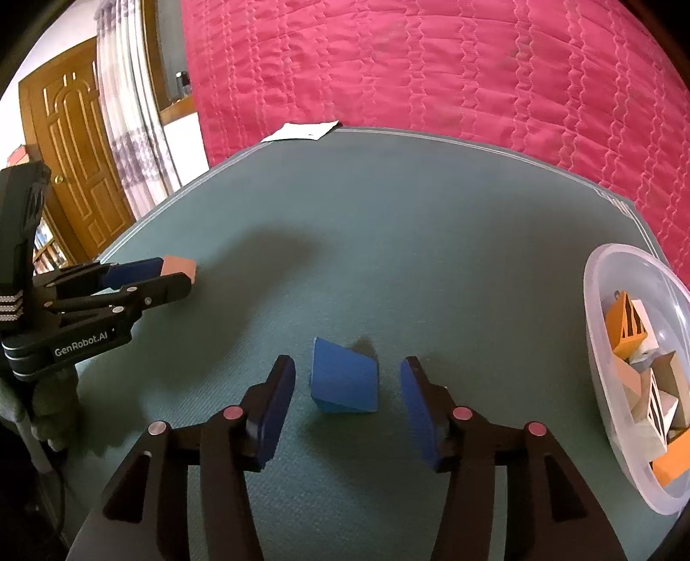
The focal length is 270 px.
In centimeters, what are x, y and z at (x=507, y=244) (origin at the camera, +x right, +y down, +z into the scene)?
(13.7, -4.1, 19.2)

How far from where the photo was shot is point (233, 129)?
2.073 ft

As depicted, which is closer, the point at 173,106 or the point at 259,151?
the point at 259,151

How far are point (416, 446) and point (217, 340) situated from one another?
5.25 inches

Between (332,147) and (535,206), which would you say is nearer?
(535,206)

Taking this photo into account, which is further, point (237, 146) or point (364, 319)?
point (237, 146)

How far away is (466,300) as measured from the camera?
0.159 m

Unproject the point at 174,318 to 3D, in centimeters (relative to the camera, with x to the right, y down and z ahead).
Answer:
(-13.2, 2.0, 17.4)

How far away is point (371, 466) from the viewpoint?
0.101 meters

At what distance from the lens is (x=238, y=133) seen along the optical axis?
632mm

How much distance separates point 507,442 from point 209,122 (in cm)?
98.4

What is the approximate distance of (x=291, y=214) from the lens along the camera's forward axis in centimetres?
25.1

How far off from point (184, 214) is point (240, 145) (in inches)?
19.68

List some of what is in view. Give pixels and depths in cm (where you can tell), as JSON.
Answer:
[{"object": "cube", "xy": [179, 266], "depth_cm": 17.6}, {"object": "clear plastic bowl", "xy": [604, 345]}, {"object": "blue wedge block", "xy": [345, 382], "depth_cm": 11.8}]

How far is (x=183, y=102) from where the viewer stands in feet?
3.399

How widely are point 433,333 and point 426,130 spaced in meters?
0.445

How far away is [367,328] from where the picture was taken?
0.505 feet

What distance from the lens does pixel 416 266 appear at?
18.4 cm
